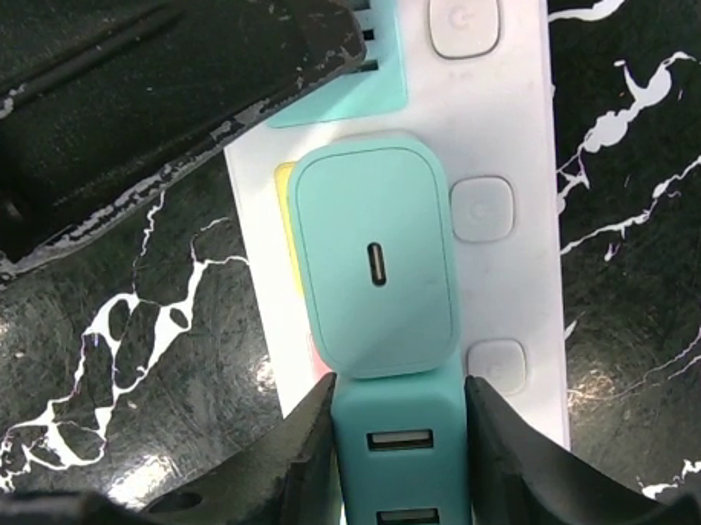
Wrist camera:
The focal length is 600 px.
Measured from the camera, point 294,331 is 6.2 in away.
Measured from the camera, the dark teal two-USB plug near 403,475 is 4.5 in away.
Measured from the camera, the lighter teal plug near 377,260 is 4.3 in away.
Measured from the camera, point 421,100 is 5.5 in away.
Measured from the camera, point 170,496 is 3.1 in away.
